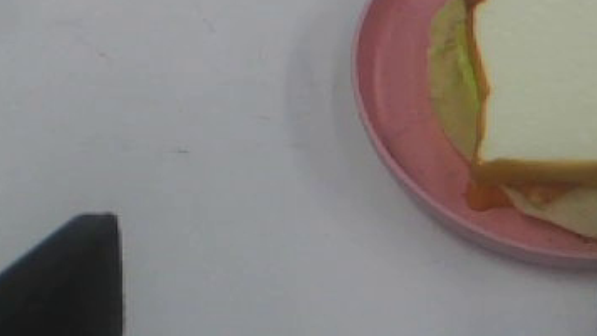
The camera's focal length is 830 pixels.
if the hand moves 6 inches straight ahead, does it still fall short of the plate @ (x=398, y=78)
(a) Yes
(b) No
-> (a) Yes
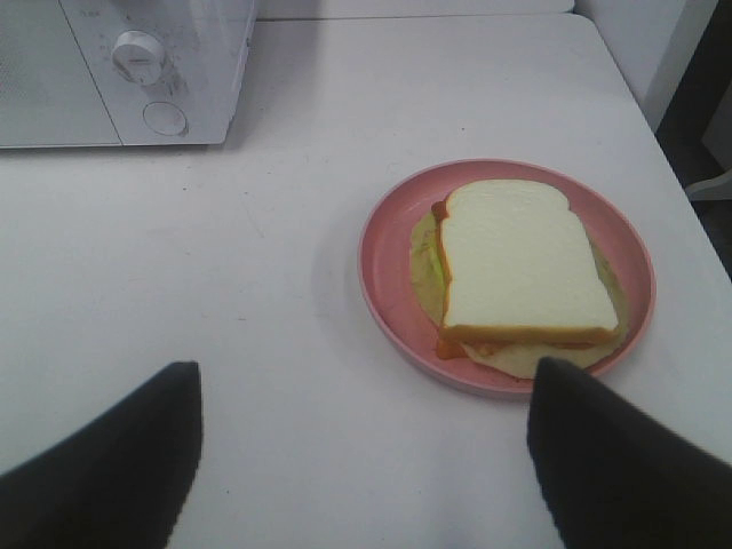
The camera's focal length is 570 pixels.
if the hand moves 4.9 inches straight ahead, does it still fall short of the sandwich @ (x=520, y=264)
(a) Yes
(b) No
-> (a) Yes
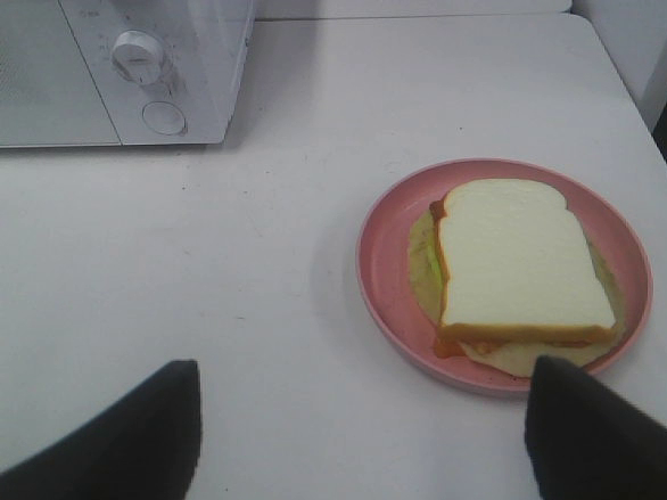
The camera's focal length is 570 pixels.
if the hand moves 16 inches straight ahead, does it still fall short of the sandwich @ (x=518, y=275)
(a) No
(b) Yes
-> (a) No
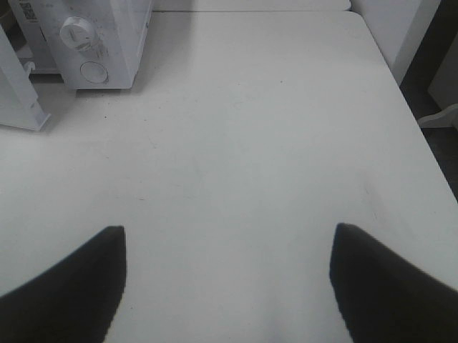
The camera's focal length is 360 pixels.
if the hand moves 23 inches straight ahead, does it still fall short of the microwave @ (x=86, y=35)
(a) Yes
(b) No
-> (b) No
